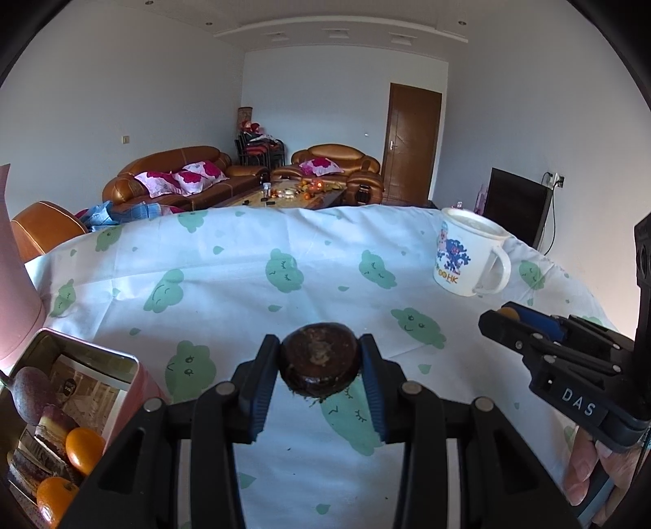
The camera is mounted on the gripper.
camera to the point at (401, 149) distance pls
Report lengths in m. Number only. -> 3.596
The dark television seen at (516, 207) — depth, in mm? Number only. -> 1158
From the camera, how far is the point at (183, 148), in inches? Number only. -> 97.6
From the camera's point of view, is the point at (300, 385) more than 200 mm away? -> Nope
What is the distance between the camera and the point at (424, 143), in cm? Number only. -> 345.0
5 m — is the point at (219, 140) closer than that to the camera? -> Yep
